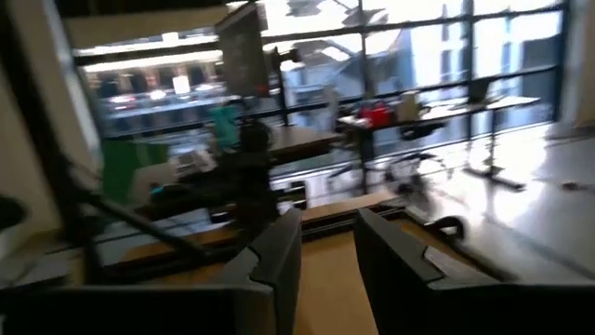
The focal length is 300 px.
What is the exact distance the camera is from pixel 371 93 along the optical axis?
3.659 metres

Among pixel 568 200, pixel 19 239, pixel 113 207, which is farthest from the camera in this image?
pixel 19 239

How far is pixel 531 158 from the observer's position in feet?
10.836

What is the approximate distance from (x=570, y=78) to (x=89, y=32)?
18.680ft

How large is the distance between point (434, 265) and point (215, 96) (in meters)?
3.411

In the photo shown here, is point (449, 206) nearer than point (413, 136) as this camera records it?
Yes

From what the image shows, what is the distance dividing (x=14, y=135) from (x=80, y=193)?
9.454 feet

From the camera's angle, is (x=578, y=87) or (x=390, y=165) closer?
(x=390, y=165)

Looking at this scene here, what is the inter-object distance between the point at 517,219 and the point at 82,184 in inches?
104.19

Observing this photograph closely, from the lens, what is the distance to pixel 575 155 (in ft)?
10.537

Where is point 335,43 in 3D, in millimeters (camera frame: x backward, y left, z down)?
(-3454, -361, -1423)

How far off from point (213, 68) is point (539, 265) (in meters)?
3.173

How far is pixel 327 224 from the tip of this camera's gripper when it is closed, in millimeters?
664

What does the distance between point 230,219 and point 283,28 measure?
3220 millimetres

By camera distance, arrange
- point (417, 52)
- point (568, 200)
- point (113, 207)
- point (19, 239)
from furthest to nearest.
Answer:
point (417, 52) > point (19, 239) > point (568, 200) > point (113, 207)

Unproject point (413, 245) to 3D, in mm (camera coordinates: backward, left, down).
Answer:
(-76, -28, 20)

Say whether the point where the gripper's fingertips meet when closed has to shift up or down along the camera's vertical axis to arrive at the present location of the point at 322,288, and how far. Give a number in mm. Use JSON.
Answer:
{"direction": "down", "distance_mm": 203}

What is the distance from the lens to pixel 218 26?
1.330 meters

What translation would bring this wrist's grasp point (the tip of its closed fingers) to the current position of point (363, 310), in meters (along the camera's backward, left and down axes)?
(-0.383, -0.086, 0.214)

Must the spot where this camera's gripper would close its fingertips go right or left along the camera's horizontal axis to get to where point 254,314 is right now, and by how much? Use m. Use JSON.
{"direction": "left", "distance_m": 0.018}

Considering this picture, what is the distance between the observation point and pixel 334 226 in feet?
2.441

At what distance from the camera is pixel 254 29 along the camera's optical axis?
106.7cm

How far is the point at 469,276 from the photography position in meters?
0.061

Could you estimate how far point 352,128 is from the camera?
104.25 inches

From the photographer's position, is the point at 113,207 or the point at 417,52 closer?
the point at 113,207

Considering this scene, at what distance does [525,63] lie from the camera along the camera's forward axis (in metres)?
3.940

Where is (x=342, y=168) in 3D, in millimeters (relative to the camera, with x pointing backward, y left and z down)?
(-3542, -455, 13)
